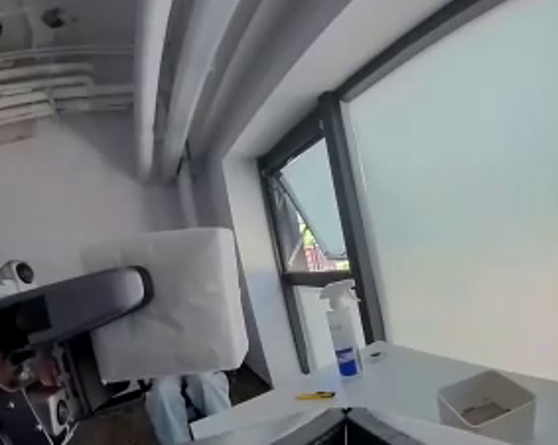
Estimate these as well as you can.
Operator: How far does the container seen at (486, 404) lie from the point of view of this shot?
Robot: Around 35.7 centimeters.
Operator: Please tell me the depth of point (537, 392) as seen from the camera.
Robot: Around 33.9 centimeters.
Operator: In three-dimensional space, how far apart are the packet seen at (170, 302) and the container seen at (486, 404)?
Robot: Around 50.7 centimeters.
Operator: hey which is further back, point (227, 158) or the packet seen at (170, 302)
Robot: Point (227, 158).
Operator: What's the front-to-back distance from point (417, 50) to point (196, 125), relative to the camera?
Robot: Around 118.4 centimeters.
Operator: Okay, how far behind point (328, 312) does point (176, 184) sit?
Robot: Around 209.0 centimeters.
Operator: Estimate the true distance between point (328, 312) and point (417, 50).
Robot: Around 90.4 centimeters.
